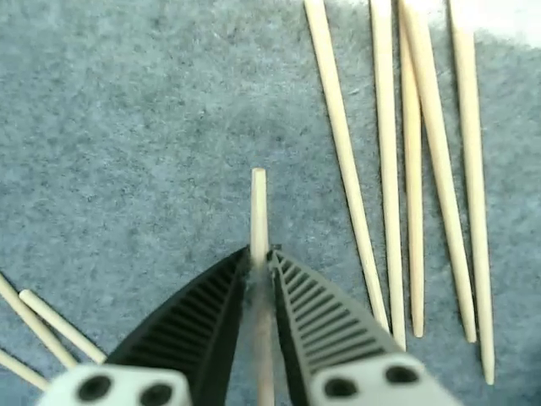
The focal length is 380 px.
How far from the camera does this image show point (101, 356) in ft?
0.669

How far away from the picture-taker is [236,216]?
6.34 inches

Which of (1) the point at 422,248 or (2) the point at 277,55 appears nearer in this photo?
(2) the point at 277,55

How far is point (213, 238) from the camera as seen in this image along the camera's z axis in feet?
0.547

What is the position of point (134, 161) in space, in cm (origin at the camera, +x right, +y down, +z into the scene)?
(-5.3, -1.7, 15.1)

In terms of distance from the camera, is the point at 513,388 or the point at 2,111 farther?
the point at 513,388

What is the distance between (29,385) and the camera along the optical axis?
0.716 ft

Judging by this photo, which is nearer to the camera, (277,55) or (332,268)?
(277,55)

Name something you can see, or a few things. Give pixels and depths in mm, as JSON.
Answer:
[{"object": "wooden chopstick", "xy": [259, 203], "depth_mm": 150}]

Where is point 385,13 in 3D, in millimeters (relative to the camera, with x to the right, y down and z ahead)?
(37, -61, 122)

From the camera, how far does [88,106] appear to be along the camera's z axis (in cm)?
14.1

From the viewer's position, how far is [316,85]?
134mm

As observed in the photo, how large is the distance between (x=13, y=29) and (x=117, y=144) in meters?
0.050

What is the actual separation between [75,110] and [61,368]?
14.9 centimetres

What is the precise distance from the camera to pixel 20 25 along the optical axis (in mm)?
128

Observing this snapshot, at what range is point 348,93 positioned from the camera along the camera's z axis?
135mm

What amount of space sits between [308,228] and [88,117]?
97mm
